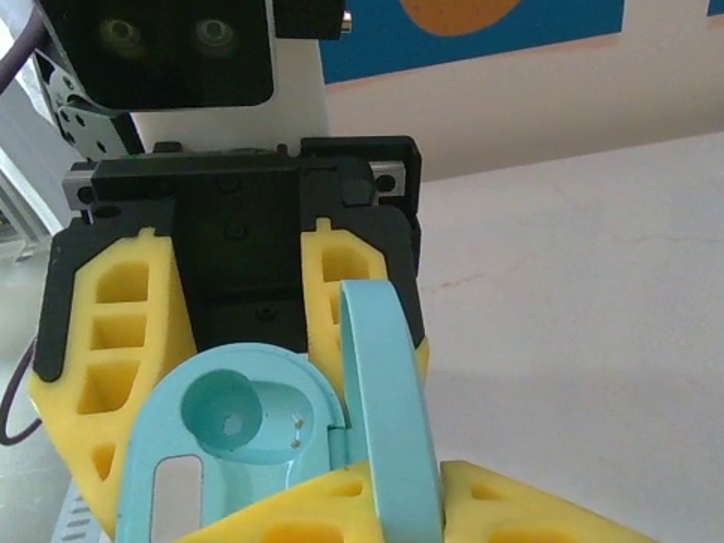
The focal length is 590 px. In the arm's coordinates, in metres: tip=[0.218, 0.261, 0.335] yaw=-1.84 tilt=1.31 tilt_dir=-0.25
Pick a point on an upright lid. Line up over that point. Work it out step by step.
Upright lid: pixel (392, 459)
Going straight down, the gripper lands at: (419, 489)
Offset right in the picture ~ -0.001 m
Offset up in the picture ~ -0.008 m (as if seen from straight overhead; perspective puts the point's pixel above the landing spot)
Picture right, in the arm's axes = (cos(yaw), sin(yaw)) = (cos(-1.84), sin(-1.84)) = (-0.266, -0.964)
Picture up, in the arm's axes = (-sin(yaw), cos(yaw)) = (0.964, -0.266)
Move = offset right * picture right + offset up * picture up = -0.001 * (-0.266, -0.964) + (-0.008) * (0.964, -0.266) = (-0.007, 0.003) m
Target = tip + move = (0.218, 0.261) + (-0.007, 0.003) = (0.211, 0.264) m
Distance to move = sqrt((-0.007)**2 + 0.003**2) = 0.008 m
Lined up before moving (within 0.02 m)? 0.008 < 0.02, so yes
